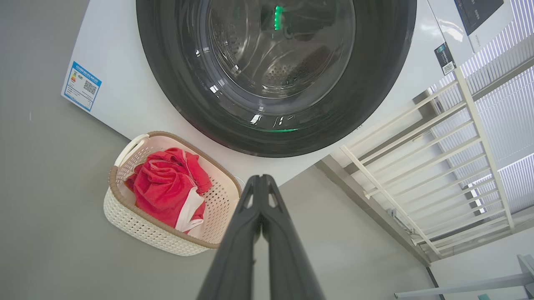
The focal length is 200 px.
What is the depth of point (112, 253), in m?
0.399
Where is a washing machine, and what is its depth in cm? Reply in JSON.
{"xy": [265, 77], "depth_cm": 47.3}
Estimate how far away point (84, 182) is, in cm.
42.1
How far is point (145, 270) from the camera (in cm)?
42.9
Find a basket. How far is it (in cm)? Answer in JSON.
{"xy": [127, 217], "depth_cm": 40.4}
